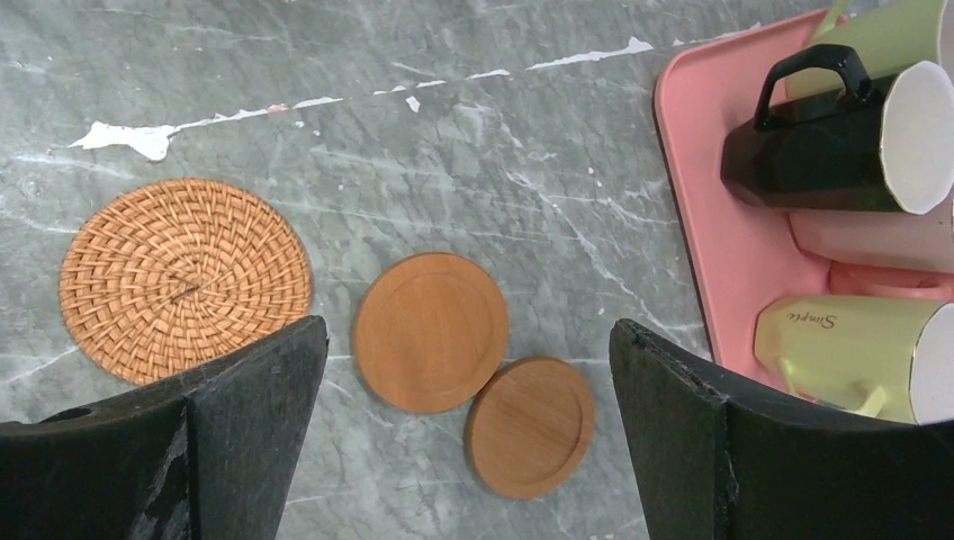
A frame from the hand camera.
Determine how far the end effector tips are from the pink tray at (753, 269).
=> Around 32.0 centimeters to the pink tray.
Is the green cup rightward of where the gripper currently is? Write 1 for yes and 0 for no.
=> 1
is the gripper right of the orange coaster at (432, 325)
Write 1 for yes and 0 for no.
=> 1
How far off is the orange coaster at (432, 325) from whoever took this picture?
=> Roughly 27.2 centimeters from the viewpoint.
